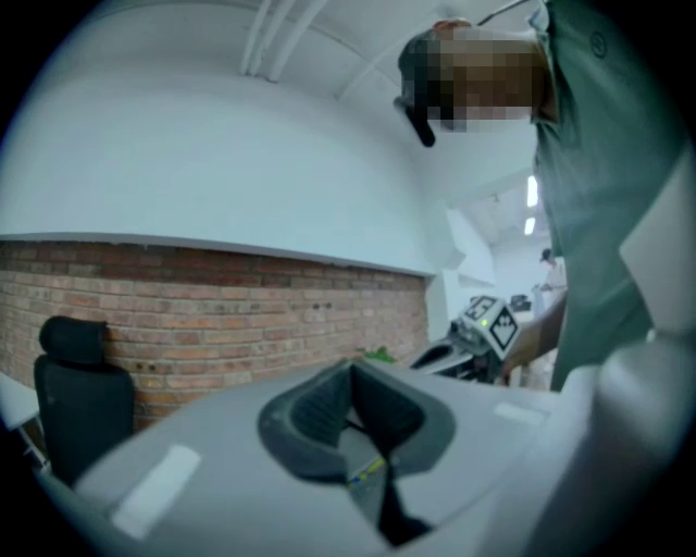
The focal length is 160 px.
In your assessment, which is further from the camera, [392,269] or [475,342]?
[392,269]

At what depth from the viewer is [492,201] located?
8.754 ft

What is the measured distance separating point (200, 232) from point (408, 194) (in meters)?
1.497

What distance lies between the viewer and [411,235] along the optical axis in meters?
1.192

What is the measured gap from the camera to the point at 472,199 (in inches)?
49.23

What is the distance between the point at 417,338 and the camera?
123.6 cm

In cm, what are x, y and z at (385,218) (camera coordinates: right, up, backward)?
(25.2, 40.2, -102.5)

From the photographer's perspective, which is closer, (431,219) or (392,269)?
(392,269)

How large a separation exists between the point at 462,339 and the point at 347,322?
683mm

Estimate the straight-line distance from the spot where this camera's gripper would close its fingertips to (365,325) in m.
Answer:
0.862

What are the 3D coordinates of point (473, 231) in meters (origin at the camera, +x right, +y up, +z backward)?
(2.793, 1.065, -3.028)

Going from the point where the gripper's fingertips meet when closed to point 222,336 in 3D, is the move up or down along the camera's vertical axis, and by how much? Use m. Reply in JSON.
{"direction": "down", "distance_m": 0.165}

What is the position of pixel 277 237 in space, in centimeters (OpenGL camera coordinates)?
(-26.2, 15.7, -58.4)

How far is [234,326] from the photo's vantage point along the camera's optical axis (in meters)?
0.550

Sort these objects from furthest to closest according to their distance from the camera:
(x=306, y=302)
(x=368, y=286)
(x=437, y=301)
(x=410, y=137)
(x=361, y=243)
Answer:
(x=410, y=137) → (x=437, y=301) → (x=368, y=286) → (x=361, y=243) → (x=306, y=302)

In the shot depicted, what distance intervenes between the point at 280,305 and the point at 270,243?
0.885 feet

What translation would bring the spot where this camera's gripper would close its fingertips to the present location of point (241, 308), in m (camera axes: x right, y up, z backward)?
(-0.425, -0.063, -0.471)

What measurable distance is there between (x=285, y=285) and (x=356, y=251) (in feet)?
1.229

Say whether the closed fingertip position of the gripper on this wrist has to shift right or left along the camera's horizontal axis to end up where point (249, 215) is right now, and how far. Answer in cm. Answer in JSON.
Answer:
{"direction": "left", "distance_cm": 36.6}

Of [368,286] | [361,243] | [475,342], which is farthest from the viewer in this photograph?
[368,286]

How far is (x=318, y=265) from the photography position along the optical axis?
820 mm

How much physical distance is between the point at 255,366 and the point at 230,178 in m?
0.743

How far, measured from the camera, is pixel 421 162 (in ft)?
4.957

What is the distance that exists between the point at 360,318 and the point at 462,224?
2724 mm

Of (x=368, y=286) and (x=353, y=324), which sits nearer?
(x=353, y=324)

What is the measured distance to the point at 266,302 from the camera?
64.4 centimetres

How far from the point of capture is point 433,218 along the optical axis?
4.489ft
